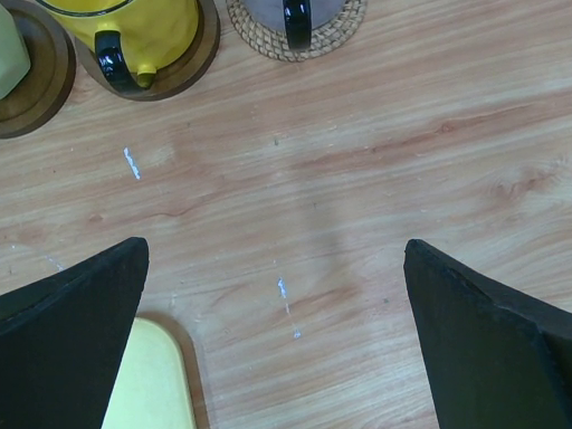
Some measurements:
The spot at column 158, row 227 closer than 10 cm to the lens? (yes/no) No.
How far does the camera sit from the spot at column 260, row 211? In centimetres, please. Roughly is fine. About 31 cm.
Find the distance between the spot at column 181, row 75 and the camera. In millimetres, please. About 314 mm.
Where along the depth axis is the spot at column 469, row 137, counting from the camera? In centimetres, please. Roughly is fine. About 31 cm.
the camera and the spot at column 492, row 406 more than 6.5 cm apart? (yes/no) Yes.
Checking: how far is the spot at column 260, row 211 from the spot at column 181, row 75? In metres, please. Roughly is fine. About 0.12 m.
